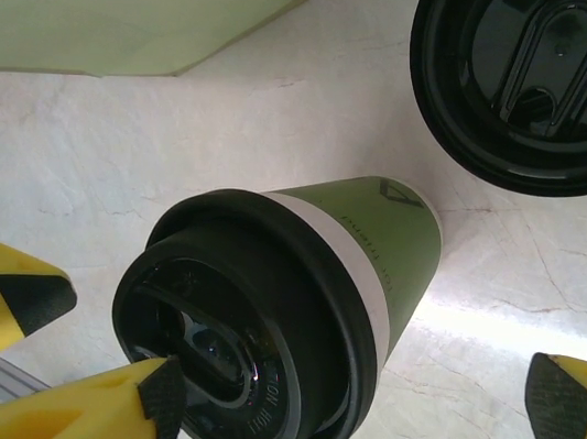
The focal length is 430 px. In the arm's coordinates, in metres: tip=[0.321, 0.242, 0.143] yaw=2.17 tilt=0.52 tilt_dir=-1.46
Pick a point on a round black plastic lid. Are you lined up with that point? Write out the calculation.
Round black plastic lid: pixel (558, 59)
Where the gripper would land: (478, 232)
Gap right in the picture ≈ 0.031 m
Gap up in the picture ≈ 0.072 m
Picture right, in the arm's axes = (cos(yaw), sin(yaw)) = (cos(2.17), sin(2.17)) = (-0.564, 0.826)
Picture up, in the arm's axes = (-sin(yaw), cos(yaw)) = (-0.826, -0.564)
Move = gap right · picture right + gap up · picture up = 0.031 · (-0.564, 0.826) + 0.072 · (-0.826, -0.564) = (-0.077, -0.015) m
New position = tip + move = (0.321, 0.242) + (-0.077, -0.015) = (0.244, 0.227) m
Distance to move = √((-0.077)² + (-0.015)²) = 0.078 m
Lined up (within 0.02 m)? 0.078 ≥ 0.02, so no
